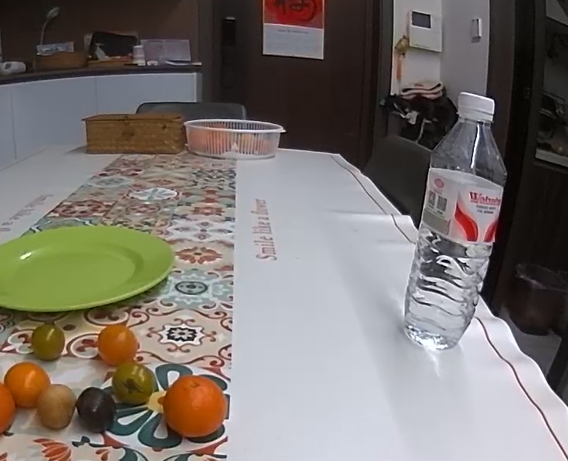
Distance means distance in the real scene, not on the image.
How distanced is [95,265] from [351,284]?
28.4 cm

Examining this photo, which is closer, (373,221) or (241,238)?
(241,238)

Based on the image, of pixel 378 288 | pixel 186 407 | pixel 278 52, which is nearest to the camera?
pixel 186 407

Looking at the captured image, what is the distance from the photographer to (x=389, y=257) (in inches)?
24.60

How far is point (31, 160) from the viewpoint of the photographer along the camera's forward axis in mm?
1115

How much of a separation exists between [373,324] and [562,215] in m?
2.118

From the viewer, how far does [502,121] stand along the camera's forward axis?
1.885 meters

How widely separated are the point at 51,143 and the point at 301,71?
53.97 inches

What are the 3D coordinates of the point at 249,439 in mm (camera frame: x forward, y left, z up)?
(278, 18, -130)

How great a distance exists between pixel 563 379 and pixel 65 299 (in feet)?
5.247

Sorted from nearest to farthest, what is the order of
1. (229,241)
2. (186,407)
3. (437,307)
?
(186,407) < (437,307) < (229,241)

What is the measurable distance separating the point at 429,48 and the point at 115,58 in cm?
161.1

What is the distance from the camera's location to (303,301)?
470 mm

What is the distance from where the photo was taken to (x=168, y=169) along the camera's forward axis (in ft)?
3.319

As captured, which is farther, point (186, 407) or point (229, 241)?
point (229, 241)

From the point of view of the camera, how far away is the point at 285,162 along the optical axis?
1.180 m

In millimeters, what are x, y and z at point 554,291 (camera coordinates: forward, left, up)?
(1988, -1300, -206)

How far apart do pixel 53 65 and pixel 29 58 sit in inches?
9.94

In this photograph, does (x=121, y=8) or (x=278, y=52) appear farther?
(x=278, y=52)

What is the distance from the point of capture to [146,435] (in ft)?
0.872

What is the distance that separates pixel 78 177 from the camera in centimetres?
92.3

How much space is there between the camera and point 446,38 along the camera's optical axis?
229.1 centimetres

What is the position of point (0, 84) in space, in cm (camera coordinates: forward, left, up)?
(182.4, 121.9, 73.1)
